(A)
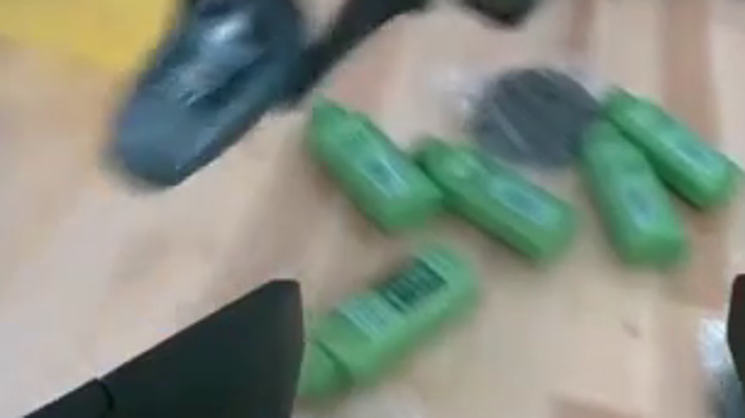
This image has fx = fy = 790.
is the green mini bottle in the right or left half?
right
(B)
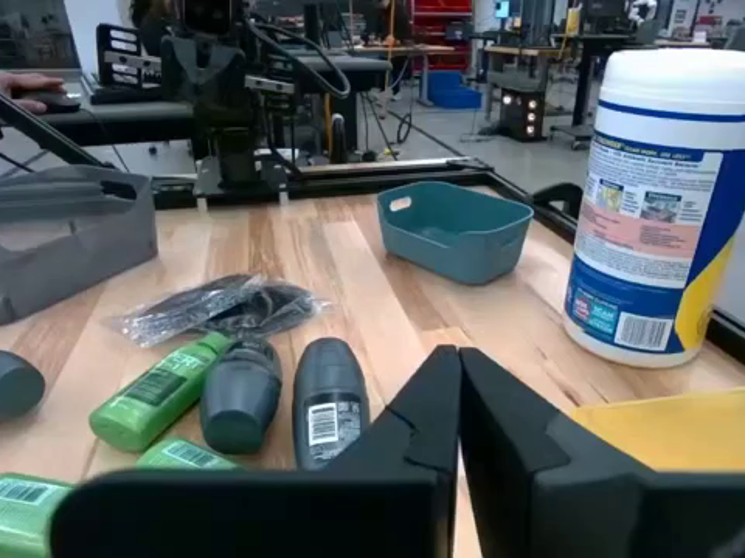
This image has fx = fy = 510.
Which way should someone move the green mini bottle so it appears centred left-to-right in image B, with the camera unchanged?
right
